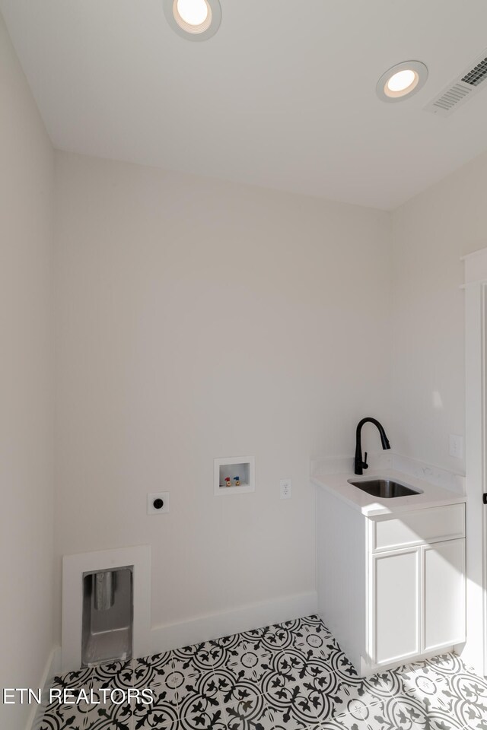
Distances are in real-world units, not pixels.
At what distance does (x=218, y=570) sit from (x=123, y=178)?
90.9 inches

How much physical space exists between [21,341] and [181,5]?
1267mm

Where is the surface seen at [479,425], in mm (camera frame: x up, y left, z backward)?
(-321, -1254, -1946)

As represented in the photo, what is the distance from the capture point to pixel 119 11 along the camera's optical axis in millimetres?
1180

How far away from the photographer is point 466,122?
5.65 feet

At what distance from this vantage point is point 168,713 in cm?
164

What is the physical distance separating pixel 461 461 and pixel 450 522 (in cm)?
34

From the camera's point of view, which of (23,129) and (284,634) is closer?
(23,129)

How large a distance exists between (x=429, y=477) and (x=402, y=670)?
102 centimetres

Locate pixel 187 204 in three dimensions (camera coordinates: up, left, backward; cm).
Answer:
(94, 33, -215)

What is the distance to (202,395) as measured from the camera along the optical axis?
215 cm

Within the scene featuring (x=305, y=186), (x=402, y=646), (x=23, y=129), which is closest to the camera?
(x=23, y=129)

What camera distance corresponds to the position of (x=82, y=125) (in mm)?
1746

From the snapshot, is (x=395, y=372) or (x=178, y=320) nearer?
(x=178, y=320)

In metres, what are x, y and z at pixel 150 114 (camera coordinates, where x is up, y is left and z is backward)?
(1.14, 0.42, -1.67)

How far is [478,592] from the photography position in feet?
6.37

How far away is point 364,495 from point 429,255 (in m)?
1.53

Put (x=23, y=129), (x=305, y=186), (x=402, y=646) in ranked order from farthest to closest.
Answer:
(x=305, y=186) > (x=402, y=646) > (x=23, y=129)

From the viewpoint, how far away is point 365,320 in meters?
2.54

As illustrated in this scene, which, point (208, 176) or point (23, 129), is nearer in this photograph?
point (23, 129)

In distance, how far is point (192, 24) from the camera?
1.22 metres

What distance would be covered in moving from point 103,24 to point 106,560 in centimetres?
232

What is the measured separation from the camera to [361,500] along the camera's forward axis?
1950 mm
